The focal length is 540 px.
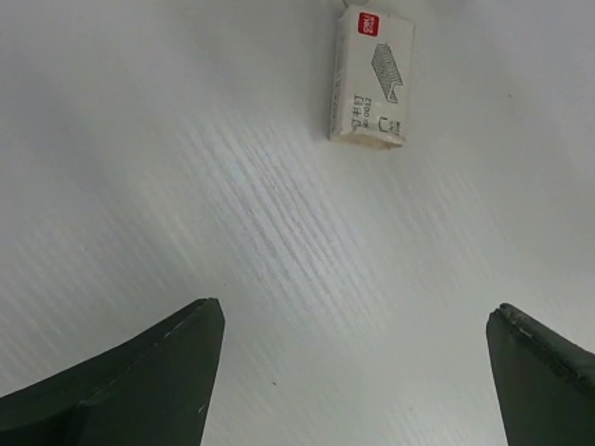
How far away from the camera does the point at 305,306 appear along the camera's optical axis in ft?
0.725

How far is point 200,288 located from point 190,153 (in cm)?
5.0

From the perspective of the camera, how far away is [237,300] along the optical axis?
210mm

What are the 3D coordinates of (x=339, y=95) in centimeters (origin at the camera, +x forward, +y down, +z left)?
(21.7, -5.1, -1.7)

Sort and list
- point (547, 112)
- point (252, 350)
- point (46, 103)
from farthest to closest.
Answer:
point (547, 112) → point (252, 350) → point (46, 103)

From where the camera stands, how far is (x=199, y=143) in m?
0.204

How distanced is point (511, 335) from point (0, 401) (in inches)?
4.00

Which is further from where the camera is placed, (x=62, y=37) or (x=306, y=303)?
(x=306, y=303)

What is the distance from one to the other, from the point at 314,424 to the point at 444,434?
7.2 cm

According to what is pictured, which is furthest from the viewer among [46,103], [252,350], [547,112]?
[547,112]

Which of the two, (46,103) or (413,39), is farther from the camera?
(413,39)

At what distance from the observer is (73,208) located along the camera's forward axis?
0.614 ft

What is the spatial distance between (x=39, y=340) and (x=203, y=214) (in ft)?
0.226

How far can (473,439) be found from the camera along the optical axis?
0.846ft

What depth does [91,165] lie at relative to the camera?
7.46 inches

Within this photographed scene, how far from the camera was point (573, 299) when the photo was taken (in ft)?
0.942

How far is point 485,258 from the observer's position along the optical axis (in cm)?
26.0

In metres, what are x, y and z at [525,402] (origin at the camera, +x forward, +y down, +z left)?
(0.109, 0.038, -0.049)

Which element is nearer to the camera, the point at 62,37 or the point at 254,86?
the point at 62,37

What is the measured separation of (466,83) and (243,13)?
11.1cm

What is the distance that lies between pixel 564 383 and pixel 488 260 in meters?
0.180

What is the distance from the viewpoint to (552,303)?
0.280m

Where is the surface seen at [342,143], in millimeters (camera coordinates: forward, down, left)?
(229, -33, -19)
